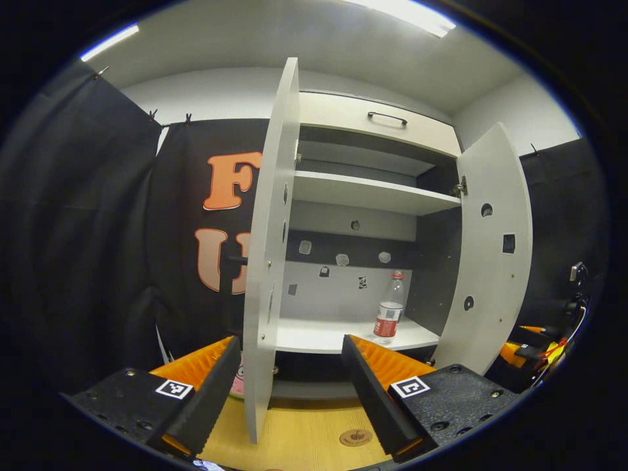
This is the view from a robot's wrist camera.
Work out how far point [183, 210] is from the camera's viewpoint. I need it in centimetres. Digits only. 84.1
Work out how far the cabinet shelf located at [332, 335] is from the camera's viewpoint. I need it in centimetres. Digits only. 52.4
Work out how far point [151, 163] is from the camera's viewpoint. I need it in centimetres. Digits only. 78.1
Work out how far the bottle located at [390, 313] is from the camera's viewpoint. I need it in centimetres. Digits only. 45.3
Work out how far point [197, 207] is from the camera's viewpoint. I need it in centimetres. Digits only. 84.5
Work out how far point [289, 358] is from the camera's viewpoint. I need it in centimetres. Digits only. 62.5
